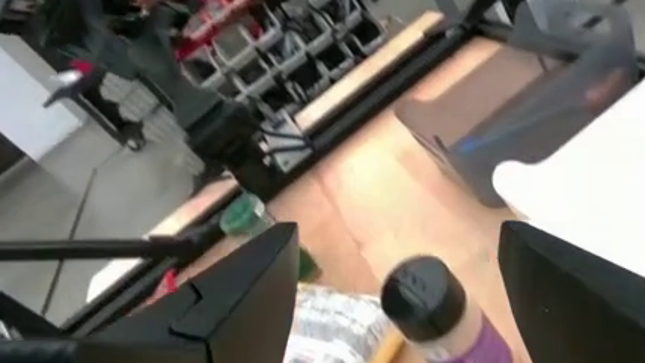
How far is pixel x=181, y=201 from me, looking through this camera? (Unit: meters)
Along the camera's viewing axis, pixel x=181, y=201 is 3.063 m out.
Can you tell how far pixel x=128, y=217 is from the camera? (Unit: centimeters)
The distance from the camera to pixel x=128, y=217 is 339.0 cm.
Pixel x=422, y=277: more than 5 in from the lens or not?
yep
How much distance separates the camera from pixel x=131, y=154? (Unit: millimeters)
The distance from the camera to pixel x=131, y=154 is 4499 mm.
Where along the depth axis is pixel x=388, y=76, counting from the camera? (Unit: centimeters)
Along the camera's viewing axis, pixel x=388, y=76 is 70.2 cm out.
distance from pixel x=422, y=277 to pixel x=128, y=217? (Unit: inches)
A straight line from pixel x=422, y=277 to pixel x=128, y=217 would be 134.0 in long.
